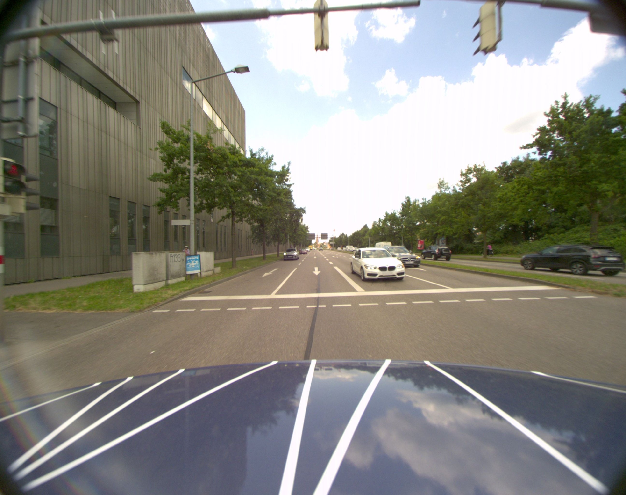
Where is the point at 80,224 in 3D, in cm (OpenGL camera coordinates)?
(-1262, 136, -1188)

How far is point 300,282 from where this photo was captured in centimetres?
1052

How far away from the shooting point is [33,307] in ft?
19.7

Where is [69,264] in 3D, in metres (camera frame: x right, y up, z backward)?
(-12.61, -0.76, -11.34)

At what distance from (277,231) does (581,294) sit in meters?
29.0

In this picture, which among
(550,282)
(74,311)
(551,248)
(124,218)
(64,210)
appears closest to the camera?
(74,311)

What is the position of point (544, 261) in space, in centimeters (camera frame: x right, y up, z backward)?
(1338, -65, -1279)

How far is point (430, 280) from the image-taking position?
9659 mm

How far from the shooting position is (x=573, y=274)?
40.9 feet

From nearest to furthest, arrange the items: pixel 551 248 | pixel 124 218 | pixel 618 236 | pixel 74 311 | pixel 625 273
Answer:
pixel 74 311
pixel 625 273
pixel 124 218
pixel 618 236
pixel 551 248

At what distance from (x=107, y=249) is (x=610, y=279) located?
26925mm

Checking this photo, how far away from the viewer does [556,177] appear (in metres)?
15.5

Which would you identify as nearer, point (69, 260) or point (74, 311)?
point (74, 311)

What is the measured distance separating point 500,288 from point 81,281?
1850 centimetres

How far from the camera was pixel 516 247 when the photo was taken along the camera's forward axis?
30.2 m

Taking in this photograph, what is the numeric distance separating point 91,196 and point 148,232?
4.71m

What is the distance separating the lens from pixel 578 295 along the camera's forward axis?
20.7ft

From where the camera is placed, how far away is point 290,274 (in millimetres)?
13879

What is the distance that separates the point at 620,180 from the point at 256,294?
2230cm

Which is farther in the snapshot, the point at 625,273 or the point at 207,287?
the point at 625,273

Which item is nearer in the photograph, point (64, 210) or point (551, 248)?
point (64, 210)

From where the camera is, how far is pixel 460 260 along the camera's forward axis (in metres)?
25.0

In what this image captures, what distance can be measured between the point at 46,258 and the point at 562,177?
3088cm
